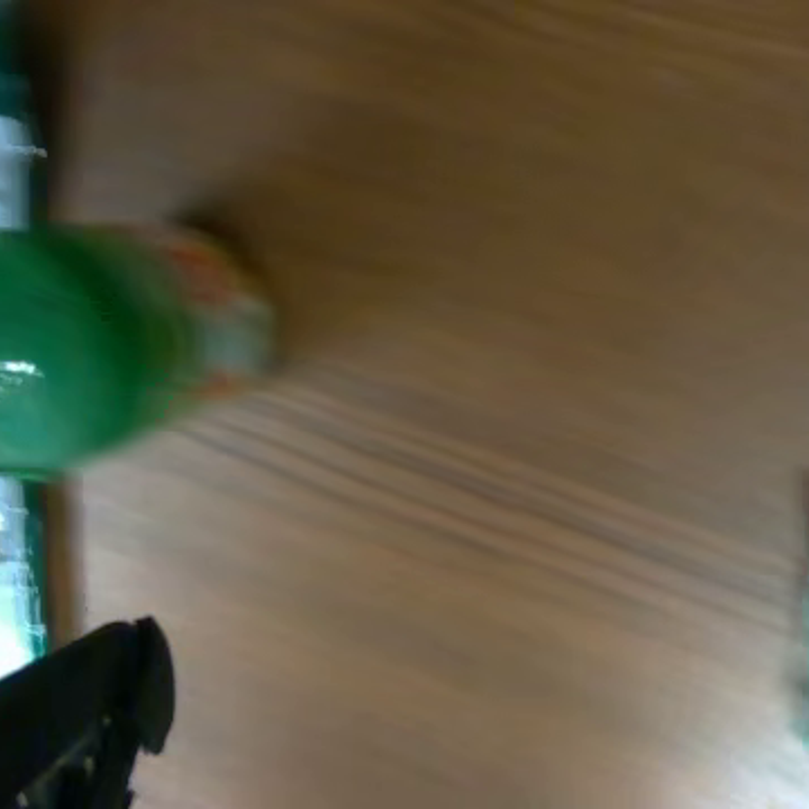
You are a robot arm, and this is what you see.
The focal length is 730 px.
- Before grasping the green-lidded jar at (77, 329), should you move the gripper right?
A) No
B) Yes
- A) No
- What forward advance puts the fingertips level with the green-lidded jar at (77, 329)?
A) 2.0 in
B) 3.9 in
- B) 3.9 in
